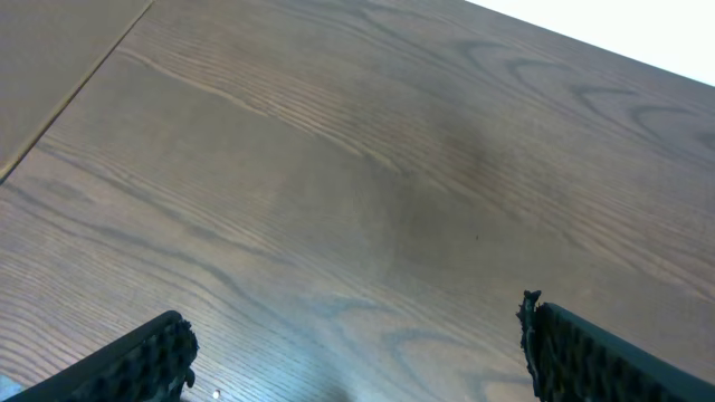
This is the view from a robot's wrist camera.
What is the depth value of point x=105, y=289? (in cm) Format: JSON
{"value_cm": 47.9}
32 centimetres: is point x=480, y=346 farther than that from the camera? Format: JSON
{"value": true}
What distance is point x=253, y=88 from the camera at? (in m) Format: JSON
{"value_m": 0.584}
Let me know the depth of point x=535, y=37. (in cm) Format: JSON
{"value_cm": 62.4}
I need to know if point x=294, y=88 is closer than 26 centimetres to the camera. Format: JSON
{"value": false}
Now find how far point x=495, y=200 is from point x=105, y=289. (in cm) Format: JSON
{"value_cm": 55.0}
